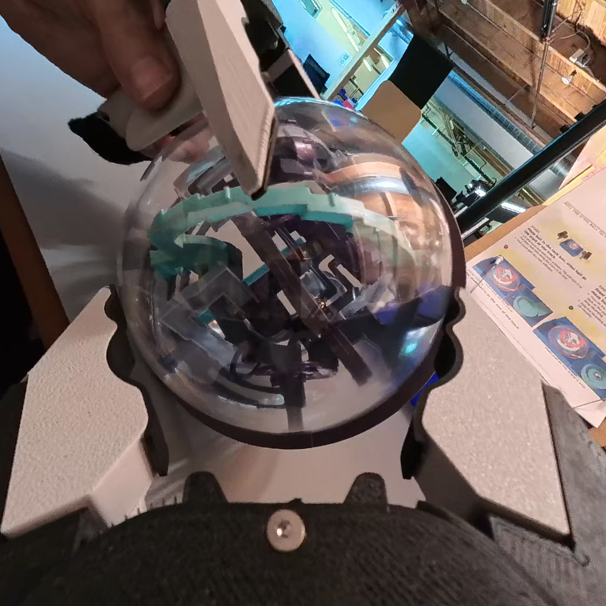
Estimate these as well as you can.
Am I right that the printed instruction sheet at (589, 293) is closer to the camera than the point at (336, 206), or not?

no

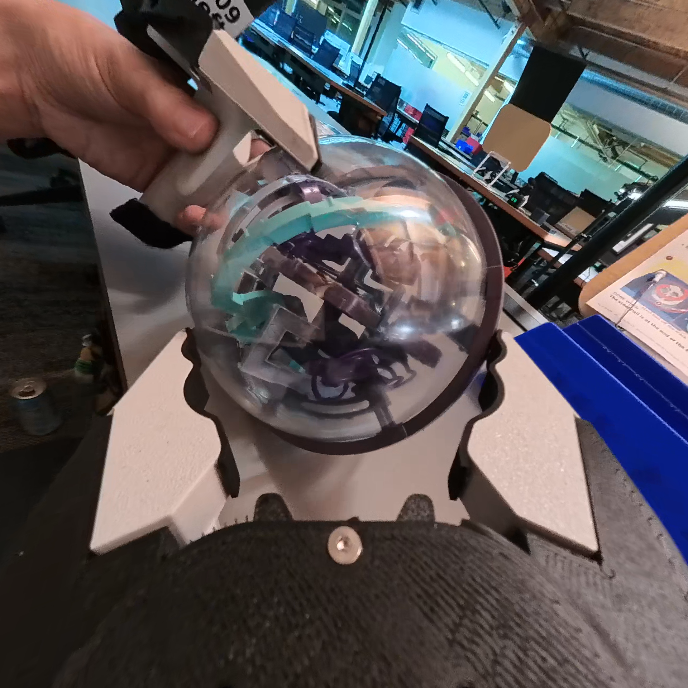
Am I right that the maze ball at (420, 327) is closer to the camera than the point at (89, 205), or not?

yes

